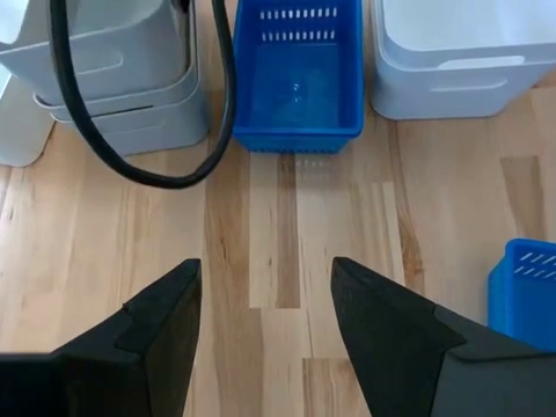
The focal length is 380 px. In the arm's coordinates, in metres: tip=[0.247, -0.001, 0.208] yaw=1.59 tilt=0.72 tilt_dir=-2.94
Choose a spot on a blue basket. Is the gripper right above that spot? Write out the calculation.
Blue basket: at (297, 35)
Going straight down, the gripper lands at: (292, 326)
Offset right in the image ≈ 0.022 m
Offset up in the image ≈ 0.291 m
Image right, in the arm's axes = (cos(yaw), sin(yaw)) = (cos(1.59), sin(1.59)) = (-0.019, 1.000)
Image up, in the arm's axes = (-sin(yaw), cos(yaw)) = (-1.000, -0.019)
Move = offset right * image right + offset up * image up = 0.022 * (-0.019, 1.000) + 0.291 * (-1.000, -0.019) = (-0.291, 0.016) m
Target = tip + move = (0.247, -0.001) + (-0.291, 0.016) = (-0.044, 0.015) m
Length of the move = sqrt((-0.291)^2 + 0.016^2) = 0.291 m
Lined up (within 0.02 m)? 0.291 >= 0.02, so no
